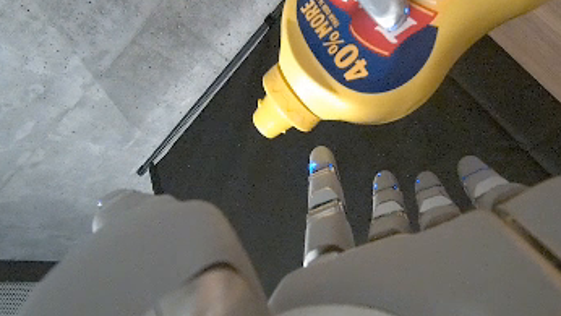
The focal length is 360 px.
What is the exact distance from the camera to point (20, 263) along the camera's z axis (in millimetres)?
1419

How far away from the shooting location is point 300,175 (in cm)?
75.7

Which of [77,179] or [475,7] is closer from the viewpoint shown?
[475,7]

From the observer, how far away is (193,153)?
101.1 cm

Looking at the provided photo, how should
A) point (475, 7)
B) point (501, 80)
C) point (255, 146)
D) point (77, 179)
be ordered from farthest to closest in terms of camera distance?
point (77, 179) → point (255, 146) → point (501, 80) → point (475, 7)

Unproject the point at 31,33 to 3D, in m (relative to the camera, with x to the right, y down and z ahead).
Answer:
(-0.545, -0.256, 0.874)

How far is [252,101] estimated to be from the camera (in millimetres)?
924

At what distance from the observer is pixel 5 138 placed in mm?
1037

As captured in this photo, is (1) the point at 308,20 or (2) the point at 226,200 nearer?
(1) the point at 308,20

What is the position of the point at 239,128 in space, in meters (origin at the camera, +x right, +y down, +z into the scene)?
(-0.098, -0.068, 0.923)

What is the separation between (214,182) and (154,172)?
0.871 ft

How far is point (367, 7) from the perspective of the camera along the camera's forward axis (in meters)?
0.173

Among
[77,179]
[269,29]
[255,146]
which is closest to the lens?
[255,146]

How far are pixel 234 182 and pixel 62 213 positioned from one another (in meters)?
0.757

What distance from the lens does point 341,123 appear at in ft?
2.406

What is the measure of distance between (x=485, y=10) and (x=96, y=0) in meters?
0.908

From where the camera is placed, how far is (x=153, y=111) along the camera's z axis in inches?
44.64

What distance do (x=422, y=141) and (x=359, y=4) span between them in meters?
0.488

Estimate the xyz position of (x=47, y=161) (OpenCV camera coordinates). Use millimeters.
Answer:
(-661, 7, 1136)

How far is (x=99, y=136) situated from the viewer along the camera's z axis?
3.721 ft

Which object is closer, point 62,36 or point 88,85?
point 62,36

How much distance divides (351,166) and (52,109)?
2.654 feet

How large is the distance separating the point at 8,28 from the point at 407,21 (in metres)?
0.953
